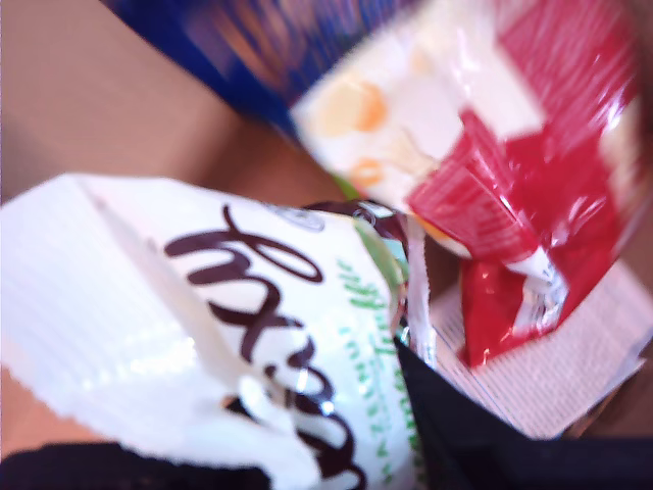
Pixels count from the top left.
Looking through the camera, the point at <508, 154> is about fifteen centimetres away.
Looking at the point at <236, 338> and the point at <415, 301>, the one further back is the point at <415, 301>.
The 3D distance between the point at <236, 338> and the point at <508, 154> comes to twelve centimetres.
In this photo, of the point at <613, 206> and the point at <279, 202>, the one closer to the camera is the point at <613, 206>.
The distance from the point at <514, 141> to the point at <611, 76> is four centimetres.
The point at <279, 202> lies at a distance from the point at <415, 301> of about eight centimetres.
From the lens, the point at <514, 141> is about fifteen centimetres away.
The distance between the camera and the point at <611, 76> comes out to fifteen centimetres.
